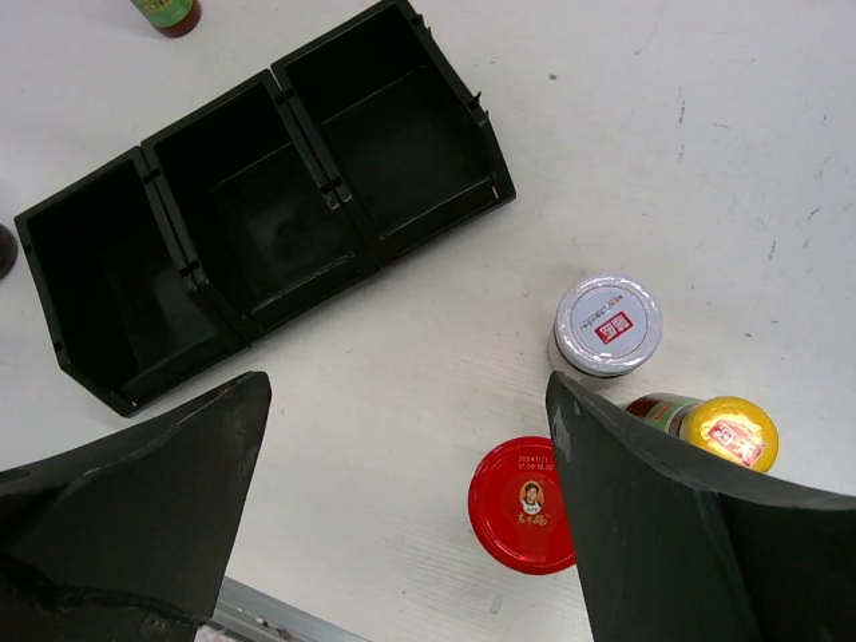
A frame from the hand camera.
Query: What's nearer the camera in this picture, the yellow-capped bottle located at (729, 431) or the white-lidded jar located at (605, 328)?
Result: the yellow-capped bottle
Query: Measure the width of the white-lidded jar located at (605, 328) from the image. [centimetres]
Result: Around 6.1 cm, I'd say.
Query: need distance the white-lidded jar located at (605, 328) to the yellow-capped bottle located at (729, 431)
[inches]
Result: Close to 4.6 in.
